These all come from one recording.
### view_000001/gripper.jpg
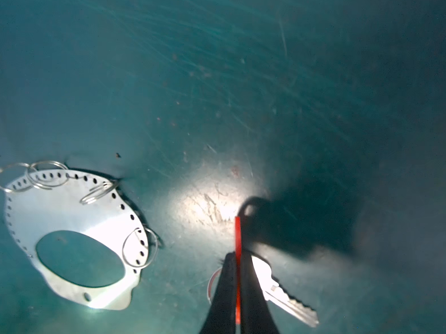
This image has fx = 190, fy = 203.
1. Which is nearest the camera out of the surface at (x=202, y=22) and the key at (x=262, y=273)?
the surface at (x=202, y=22)
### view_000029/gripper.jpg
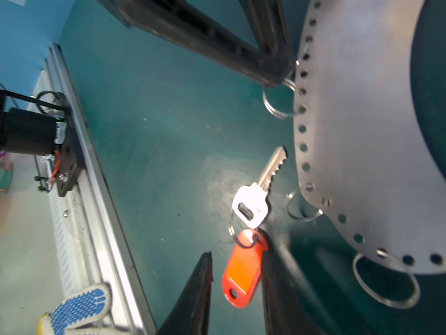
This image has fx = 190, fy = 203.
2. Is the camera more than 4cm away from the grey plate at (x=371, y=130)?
yes
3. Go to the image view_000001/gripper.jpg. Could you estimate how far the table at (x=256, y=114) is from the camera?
9.2cm
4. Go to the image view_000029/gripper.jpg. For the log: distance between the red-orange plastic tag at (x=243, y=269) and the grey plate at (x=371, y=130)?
10.3cm
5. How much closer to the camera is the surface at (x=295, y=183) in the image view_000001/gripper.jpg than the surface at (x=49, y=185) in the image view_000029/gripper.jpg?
25.5cm
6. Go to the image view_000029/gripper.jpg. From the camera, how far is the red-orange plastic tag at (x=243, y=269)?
11.9cm
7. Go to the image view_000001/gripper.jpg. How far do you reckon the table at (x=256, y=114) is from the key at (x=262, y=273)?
8.4cm
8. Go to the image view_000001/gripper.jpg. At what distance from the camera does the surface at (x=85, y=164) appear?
14.6cm
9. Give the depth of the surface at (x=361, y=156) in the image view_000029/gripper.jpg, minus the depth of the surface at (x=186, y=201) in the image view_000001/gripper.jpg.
-2.8cm
